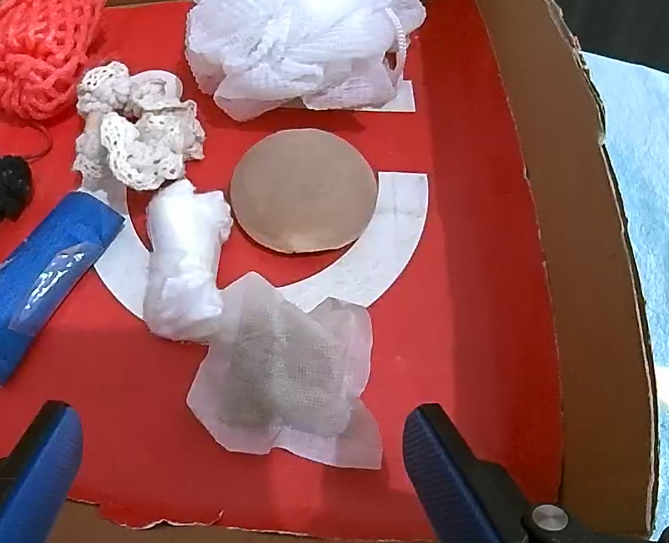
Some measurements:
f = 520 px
As seen in the photo, which lies farther from the camera: the spot at (656, 356) or the spot at (562, 263)?
the spot at (656, 356)
For my depth test, please say which of the spot at (183, 109) and the spot at (300, 398) is the farther object.
the spot at (183, 109)
Any idea how far the spot at (183, 109) is from the spot at (481, 76) (inches)?
4.9 inches
